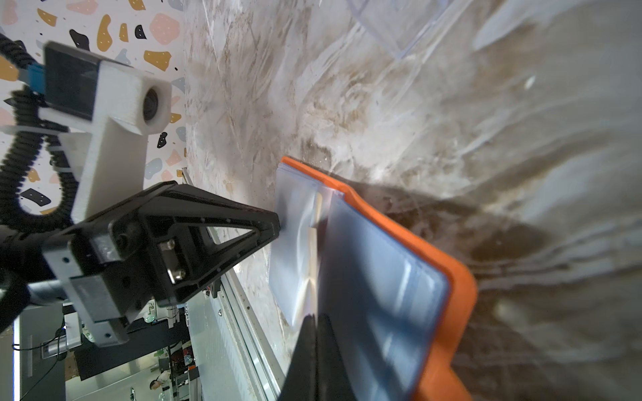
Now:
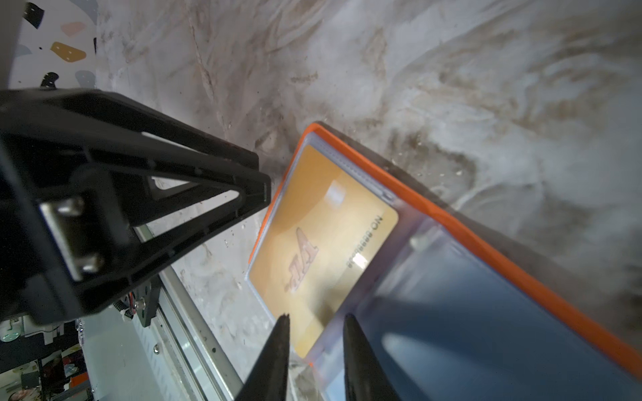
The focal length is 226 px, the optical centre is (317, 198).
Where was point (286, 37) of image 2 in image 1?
[259, 91]
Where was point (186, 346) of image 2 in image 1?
[234, 308]
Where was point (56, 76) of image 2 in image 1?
[166, 134]
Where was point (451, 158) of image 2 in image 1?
[322, 151]
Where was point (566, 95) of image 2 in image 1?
[353, 106]
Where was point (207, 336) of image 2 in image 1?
[244, 298]
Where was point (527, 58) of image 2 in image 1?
[339, 89]
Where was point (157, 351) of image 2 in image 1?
[221, 314]
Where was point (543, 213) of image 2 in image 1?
[355, 175]
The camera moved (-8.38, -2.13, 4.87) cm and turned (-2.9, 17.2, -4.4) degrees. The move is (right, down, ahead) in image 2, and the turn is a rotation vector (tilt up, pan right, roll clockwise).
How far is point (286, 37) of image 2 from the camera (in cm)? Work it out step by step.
Match in image 1: (259, 91)
Lens distortion: small, but non-square pixels can throw off triangulation
Depth by eye ~ 12.5 cm
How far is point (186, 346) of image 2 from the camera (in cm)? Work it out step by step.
Match in image 1: (234, 308)
Lens distortion: small, but non-square pixels can throw off triangulation
Depth by eye ~ 22.2 cm
